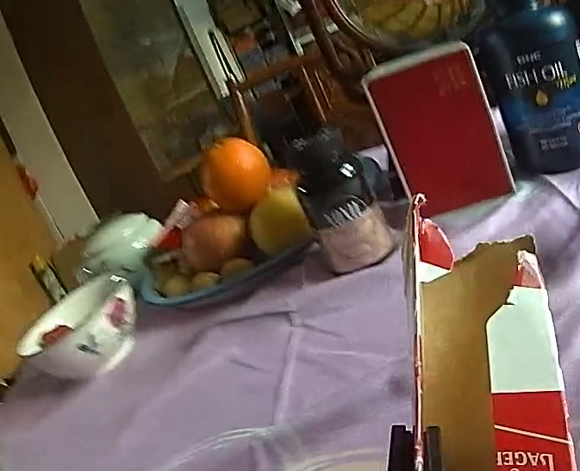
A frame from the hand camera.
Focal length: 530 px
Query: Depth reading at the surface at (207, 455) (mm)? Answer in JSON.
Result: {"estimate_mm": 311}
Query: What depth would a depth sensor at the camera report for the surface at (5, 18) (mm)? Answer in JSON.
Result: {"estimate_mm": 2229}
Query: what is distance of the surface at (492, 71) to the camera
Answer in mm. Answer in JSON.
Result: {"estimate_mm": 439}
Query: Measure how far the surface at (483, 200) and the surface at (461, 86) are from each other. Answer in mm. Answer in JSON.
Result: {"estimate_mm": 107}
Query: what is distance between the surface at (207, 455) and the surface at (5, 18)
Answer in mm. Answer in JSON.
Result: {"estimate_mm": 2685}
